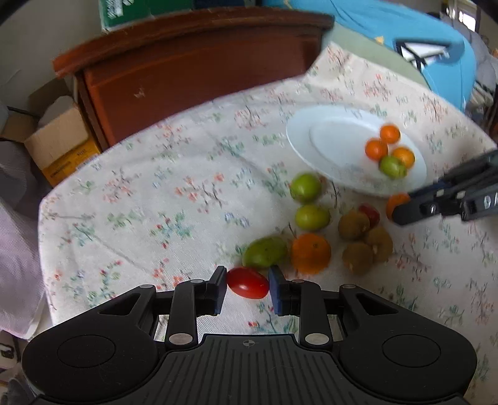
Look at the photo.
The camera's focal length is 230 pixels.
At what distance from the camera does the red cherry tomato at 244,282 appear? (Unit: centimeters)
14.4 cm

Based on this photo, what's the distance between the white plate at 329,137 and the green fruit at 265,252? (Unit: centimeters)
20.9 cm

Width across the green fruit at 265,252, please. (Unit: centimeters)
2.3 cm

Which has more distance from the camera: the white plate at 329,137 or the green fruit at 265,252?
The white plate

